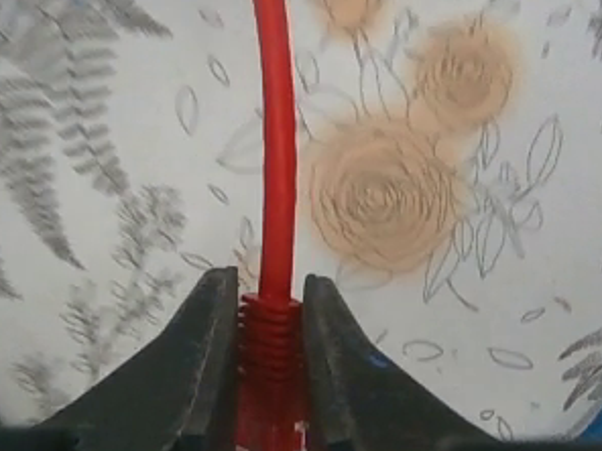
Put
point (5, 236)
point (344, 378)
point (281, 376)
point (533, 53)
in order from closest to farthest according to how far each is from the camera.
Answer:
1. point (344, 378)
2. point (281, 376)
3. point (5, 236)
4. point (533, 53)

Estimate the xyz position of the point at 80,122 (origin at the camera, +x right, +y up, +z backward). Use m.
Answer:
(-0.059, 0.027, -0.211)

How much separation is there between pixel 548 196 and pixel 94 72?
130mm

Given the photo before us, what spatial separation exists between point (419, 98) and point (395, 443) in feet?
0.527

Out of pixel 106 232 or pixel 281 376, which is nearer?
pixel 281 376

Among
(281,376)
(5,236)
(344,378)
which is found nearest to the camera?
(344,378)

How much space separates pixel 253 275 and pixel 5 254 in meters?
0.065

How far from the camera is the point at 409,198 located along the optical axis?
220 millimetres

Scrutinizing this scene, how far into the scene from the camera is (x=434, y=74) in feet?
0.734

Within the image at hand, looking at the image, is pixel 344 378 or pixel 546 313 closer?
pixel 344 378

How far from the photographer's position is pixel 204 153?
0.703ft

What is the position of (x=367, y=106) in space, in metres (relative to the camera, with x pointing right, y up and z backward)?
(0.018, 0.033, -0.221)

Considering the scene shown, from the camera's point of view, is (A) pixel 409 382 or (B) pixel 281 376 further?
(B) pixel 281 376

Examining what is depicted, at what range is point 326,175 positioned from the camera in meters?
0.218

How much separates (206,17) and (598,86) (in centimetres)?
11.4

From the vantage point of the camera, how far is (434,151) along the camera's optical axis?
0.222m

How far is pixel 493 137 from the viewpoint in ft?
0.736

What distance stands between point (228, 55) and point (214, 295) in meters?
0.107

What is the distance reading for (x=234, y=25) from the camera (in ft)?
0.714

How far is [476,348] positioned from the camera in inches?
8.65

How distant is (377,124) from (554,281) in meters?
0.066

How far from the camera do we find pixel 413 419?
0.269 feet

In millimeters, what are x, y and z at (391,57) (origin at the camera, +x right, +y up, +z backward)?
(25, 47, -222)
